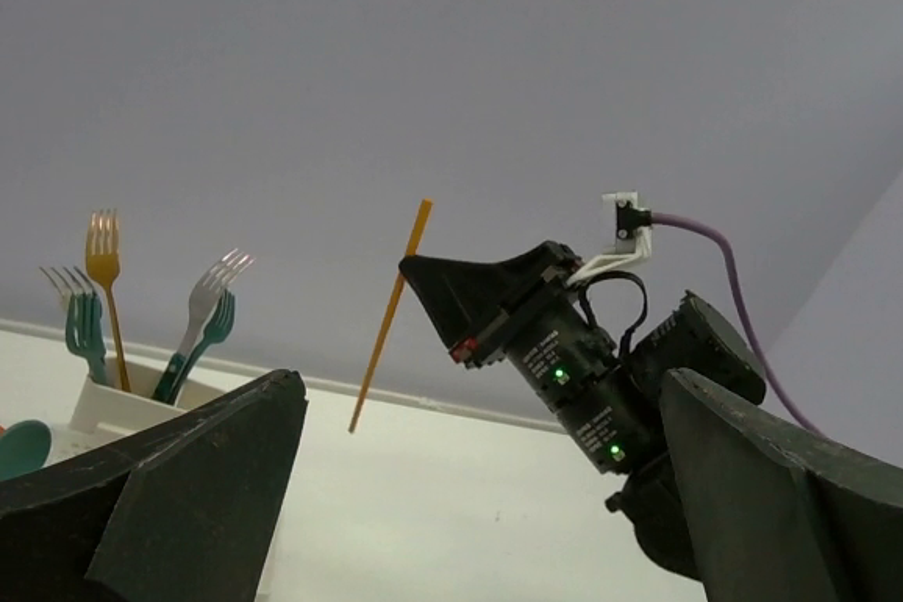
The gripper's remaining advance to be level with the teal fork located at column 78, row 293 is 194 millimeters.
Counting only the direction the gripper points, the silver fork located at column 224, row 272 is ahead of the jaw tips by 243 millimeters.
